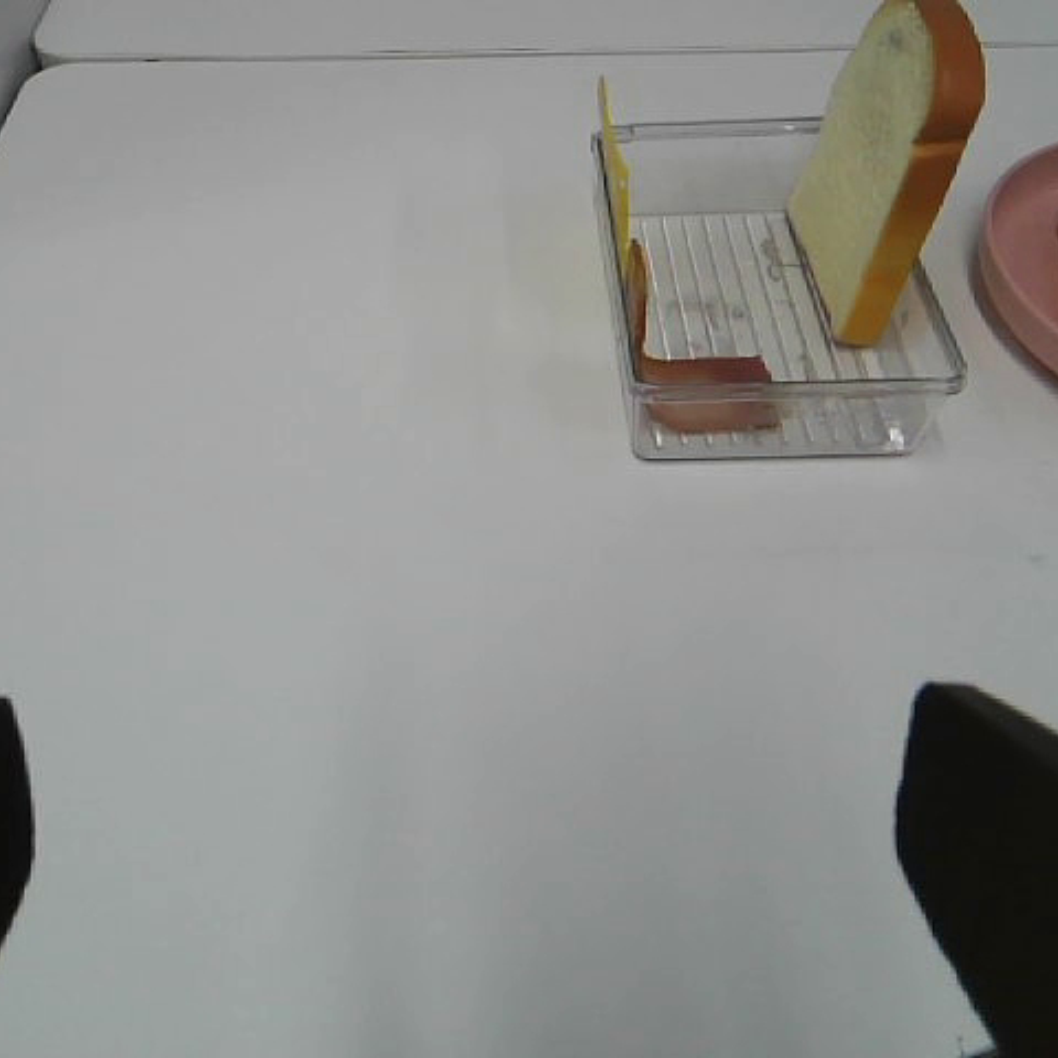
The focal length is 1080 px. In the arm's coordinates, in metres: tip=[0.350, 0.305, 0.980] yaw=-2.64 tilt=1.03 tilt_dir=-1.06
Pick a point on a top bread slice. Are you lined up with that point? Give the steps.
Top bread slice: at (911, 87)
Spot straight below the gripper: below the picture
Gap right in the picture ~ 0.182 m
Gap up in the picture ~ 0.348 m
Picture right, in the arm's axes = (cos(yaw), sin(yaw)) = (cos(-2.64), sin(-2.64)) = (-0.877, -0.481)
Picture up, in the arm's axes = (-sin(yaw), cos(yaw)) = (0.481, -0.877)
Move = gap right * picture right + gap up * picture up = 0.182 * (-0.877, -0.481) + 0.348 * (0.481, -0.877) = (0.008, -0.393) m
Goal = tip + move = (0.350, 0.305) + (0.008, -0.393) = (0.358, -0.088) m
Distance to move = sqrt(0.008**2 + (-0.393)**2) = 0.393 m
Lined up (within 0.02 m)? 0.393 >= 0.02, so no
